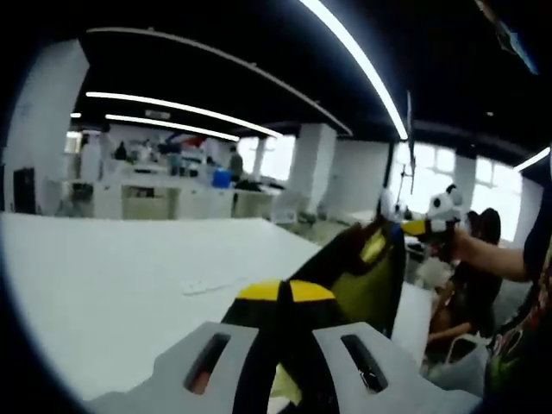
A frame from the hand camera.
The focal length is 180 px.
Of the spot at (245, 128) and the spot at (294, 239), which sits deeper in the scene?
the spot at (245, 128)
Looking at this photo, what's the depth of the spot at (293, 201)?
about 2.9 m
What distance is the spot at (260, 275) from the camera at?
about 0.6 m
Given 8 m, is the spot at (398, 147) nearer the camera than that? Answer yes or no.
yes
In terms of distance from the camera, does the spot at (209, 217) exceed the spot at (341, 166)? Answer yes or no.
no
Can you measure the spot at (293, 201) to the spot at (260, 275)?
about 2.4 m
